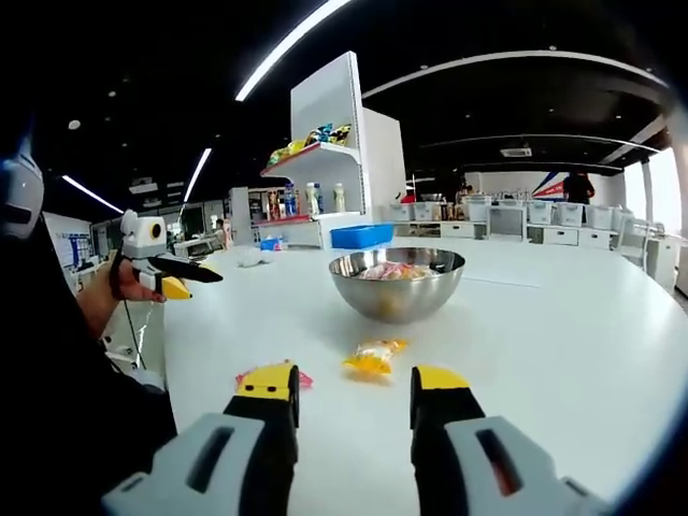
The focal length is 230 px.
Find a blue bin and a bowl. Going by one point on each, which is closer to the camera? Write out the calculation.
Blue bin: at (357, 237), depth ≈ 99.9 cm
Bowl: at (398, 301), depth ≈ 25.3 cm
Comparison: 25.3 < 99.9
Closer to the camera: bowl
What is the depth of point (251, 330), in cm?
32.6
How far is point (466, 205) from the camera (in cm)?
220.3
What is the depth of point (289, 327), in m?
0.34
